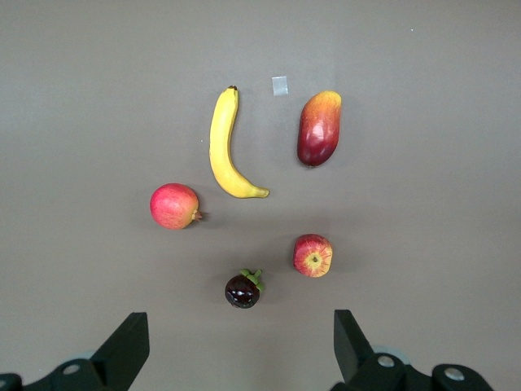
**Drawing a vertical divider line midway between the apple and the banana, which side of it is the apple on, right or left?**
right

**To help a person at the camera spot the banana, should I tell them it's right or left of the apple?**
left

